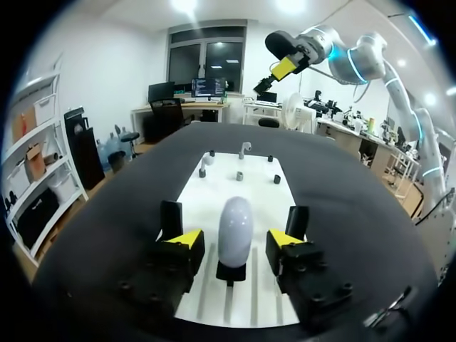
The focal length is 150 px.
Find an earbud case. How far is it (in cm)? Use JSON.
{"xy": [235, 224], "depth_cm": 8.9}
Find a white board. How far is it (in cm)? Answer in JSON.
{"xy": [214, 182], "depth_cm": 22.7}
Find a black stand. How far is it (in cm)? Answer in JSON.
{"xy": [229, 272], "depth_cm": 8.9}
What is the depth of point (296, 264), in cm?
6.5
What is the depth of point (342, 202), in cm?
20.4
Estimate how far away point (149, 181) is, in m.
0.23
